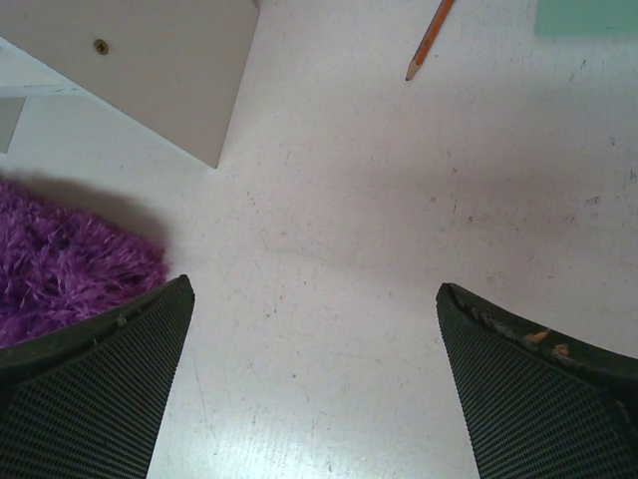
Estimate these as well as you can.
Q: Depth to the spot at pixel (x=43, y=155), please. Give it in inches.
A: 16.8 in, roughly.
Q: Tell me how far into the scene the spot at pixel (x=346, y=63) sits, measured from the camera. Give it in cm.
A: I'd say 29.3 cm.
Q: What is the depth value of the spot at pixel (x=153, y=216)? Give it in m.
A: Around 0.340 m.
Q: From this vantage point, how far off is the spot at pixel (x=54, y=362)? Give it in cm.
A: 7.3 cm from the camera.
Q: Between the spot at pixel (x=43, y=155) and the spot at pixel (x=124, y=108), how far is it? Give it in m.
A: roughly 0.263 m
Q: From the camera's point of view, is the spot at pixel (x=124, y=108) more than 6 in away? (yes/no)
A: yes
